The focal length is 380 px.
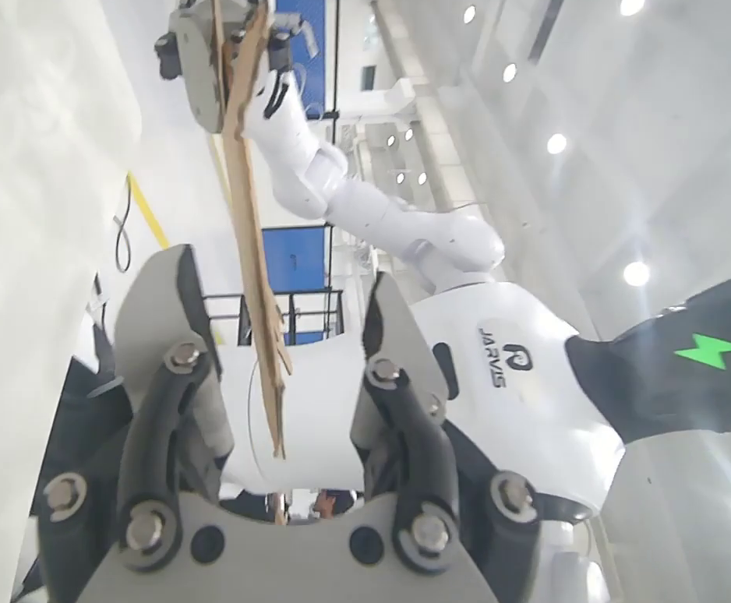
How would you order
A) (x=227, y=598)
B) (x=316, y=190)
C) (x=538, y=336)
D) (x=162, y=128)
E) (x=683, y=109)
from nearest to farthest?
(x=227, y=598) → (x=538, y=336) → (x=316, y=190) → (x=162, y=128) → (x=683, y=109)

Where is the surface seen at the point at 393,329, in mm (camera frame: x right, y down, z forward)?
(8, 8, 111)

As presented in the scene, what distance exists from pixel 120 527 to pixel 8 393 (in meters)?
0.373

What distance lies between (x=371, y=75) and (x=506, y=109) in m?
2.288

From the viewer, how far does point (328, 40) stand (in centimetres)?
289.1

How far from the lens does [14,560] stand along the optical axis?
277 millimetres

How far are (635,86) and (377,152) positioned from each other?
3564 millimetres

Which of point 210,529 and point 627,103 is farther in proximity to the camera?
point 627,103

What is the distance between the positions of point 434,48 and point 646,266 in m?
4.381

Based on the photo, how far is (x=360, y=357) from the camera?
525 mm

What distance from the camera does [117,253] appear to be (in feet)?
4.915

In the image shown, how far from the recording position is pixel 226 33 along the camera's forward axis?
21.2 cm

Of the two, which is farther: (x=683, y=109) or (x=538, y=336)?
(x=683, y=109)

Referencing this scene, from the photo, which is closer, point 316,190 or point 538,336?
point 538,336

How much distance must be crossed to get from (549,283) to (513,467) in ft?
15.561

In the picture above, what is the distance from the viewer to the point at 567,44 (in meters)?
3.983

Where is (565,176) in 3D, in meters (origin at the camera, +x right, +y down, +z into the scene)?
(2.155, -1.360, 4.357)

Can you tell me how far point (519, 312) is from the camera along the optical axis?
1.650ft

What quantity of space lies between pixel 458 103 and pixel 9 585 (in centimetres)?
644.3

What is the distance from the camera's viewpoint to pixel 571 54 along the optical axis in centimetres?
398.2

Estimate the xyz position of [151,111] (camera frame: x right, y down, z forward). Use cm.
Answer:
(-120.5, -108.9, 187.8)

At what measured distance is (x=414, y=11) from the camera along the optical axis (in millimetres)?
5897

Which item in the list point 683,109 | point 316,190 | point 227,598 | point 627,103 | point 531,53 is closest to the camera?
point 227,598
